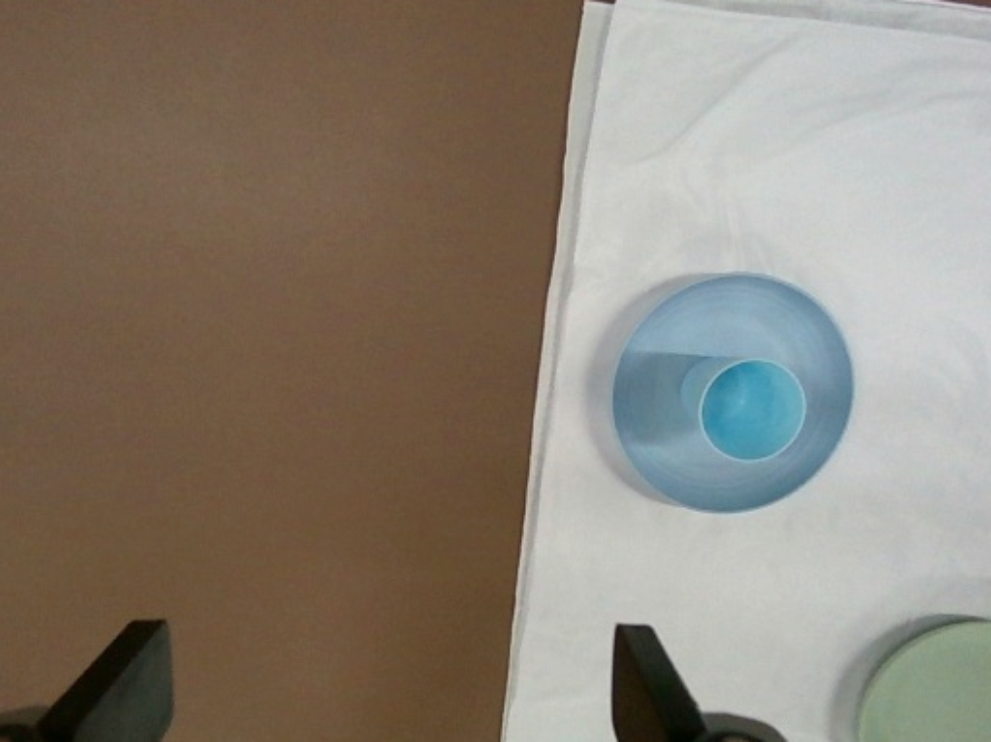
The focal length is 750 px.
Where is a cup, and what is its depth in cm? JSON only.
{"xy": [745, 403], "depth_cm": 58.2}
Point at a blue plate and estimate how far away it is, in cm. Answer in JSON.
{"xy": [739, 312], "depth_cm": 61.4}
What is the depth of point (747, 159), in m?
0.598
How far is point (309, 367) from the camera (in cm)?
62.9
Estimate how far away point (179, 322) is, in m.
0.624
